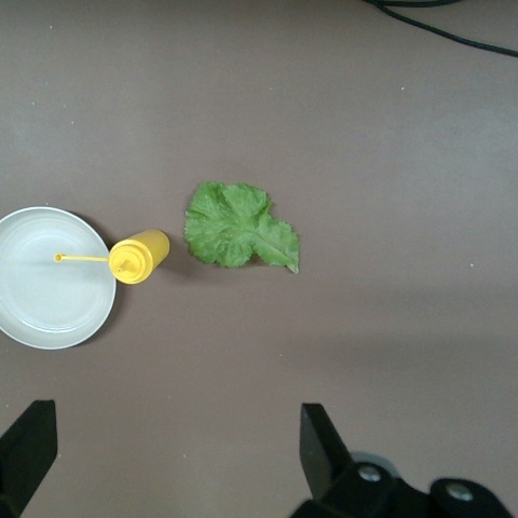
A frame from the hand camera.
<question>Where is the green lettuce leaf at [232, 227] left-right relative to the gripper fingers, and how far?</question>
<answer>Right 4.4 cm</answer>
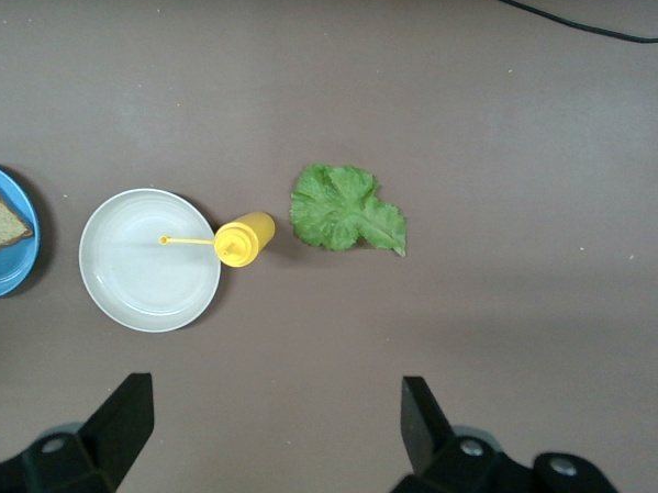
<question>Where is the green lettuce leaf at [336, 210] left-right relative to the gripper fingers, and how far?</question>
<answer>Right 5.0 cm</answer>
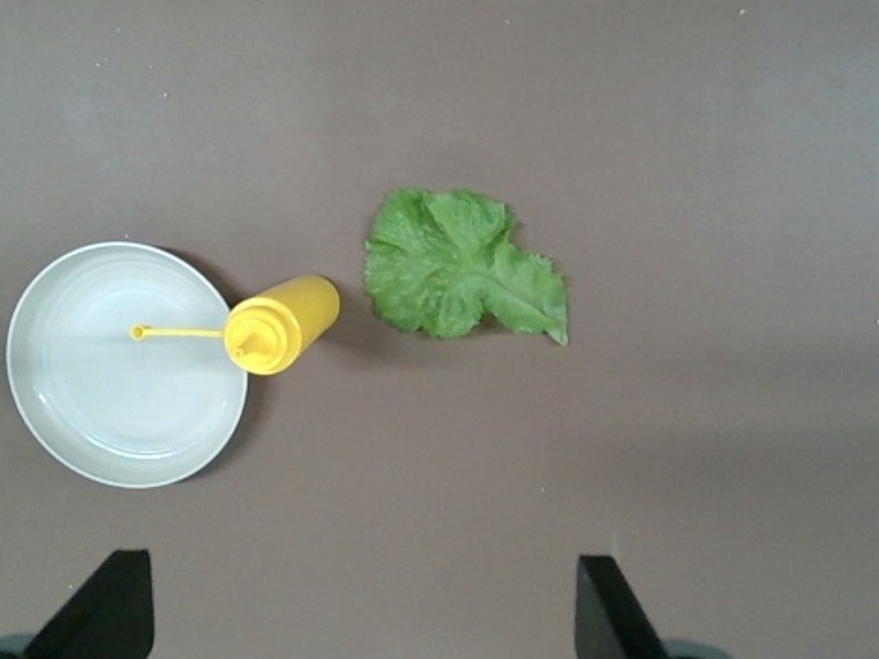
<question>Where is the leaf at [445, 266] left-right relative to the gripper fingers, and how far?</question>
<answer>Right 3.4 cm</answer>
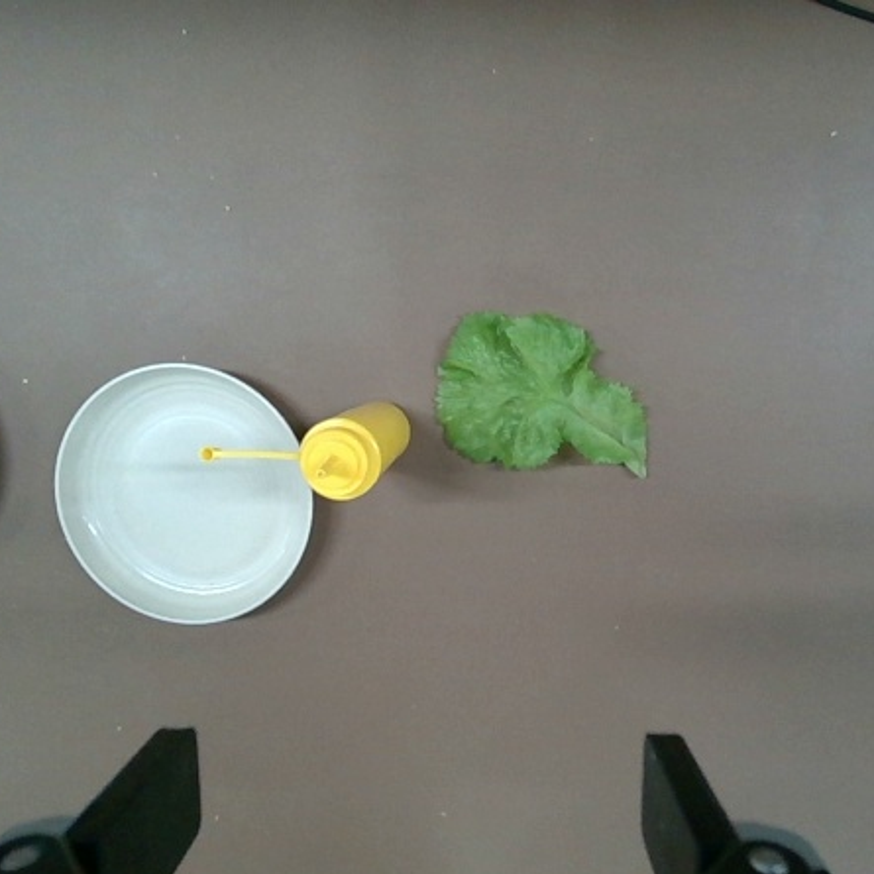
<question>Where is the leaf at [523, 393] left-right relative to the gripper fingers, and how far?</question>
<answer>Right 4.7 cm</answer>
